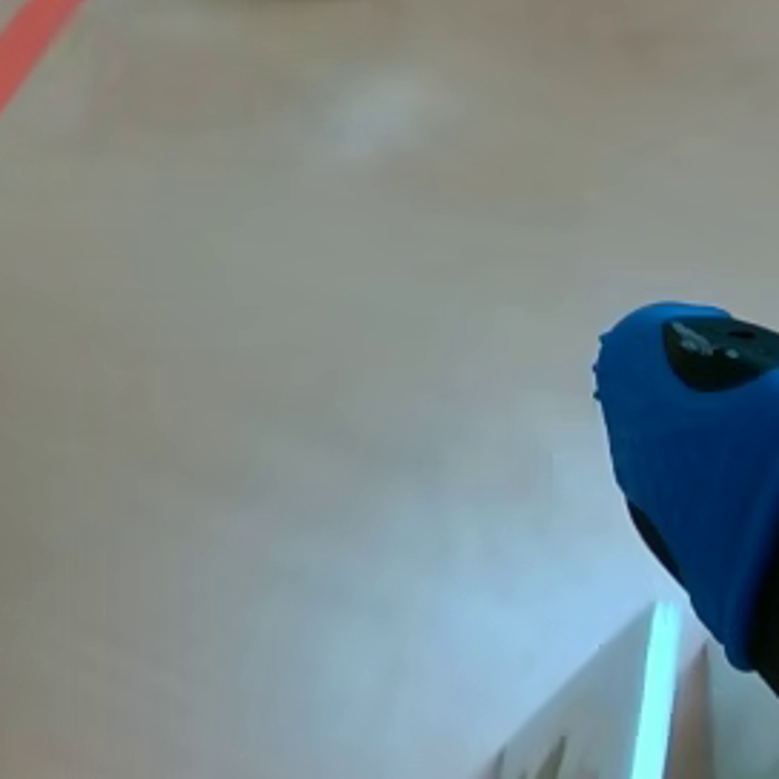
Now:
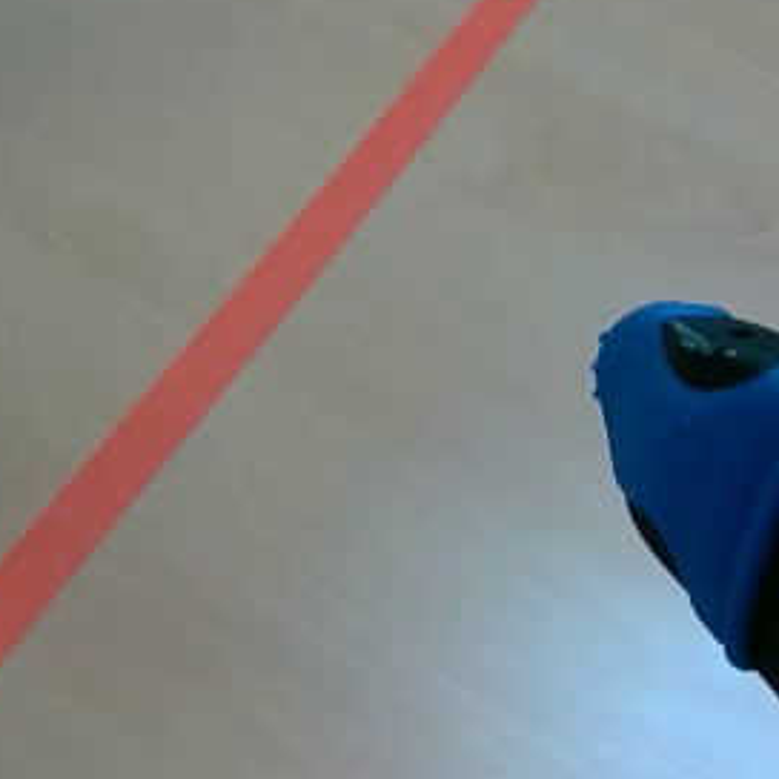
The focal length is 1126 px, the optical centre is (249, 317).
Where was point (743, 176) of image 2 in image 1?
[320, 99]
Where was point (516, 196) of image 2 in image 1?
[102, 143]
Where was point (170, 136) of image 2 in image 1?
out of view
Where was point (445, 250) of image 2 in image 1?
[32, 205]
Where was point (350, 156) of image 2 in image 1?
out of view
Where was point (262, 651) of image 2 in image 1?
out of view
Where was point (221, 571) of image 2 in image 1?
out of view
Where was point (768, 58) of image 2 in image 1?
out of view
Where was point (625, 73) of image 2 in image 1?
[205, 14]
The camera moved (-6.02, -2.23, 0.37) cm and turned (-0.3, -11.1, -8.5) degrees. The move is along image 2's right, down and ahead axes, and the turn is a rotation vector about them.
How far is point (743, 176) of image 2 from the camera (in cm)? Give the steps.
Same point in image 1: (320, 99)
Lens distortion: small
Corrected for the turn = (320, 99) rotated by (0.3, 11.1, 8.5) degrees = (578, 115)
Disparity in x = 578 - 743 = -165 px
Pixels from centre = 578 - 249 = 329 px
Depth = (focal length · move right - pixels from centre · move ahead) / disparity = (1126 · (-6.02) - 329 · 0.37) / (-165) = (-6778.52 - 121.73) / (-165) = -6900.25 / (-165) = 41.8 cm
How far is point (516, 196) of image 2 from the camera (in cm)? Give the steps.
Same point in image 1: (102, 143)
Lens distortion: small
Corrected for the turn = (102, 143) rotated by (0.3, 11.1, 8.5) degrees = (348, 134)
Disparity in x = 348 - 516 = -168 px
Pixels from centre = 348 - 249 = 99 px
Depth = (focal length · move right - pixels from centre · move ahead) / disparity = (1126 · (-6.02) - 99 · 0.37) / (-168) = (-6778.52 - 36.63) / (-168) = -6815.15 / (-168) = 40.6 cm
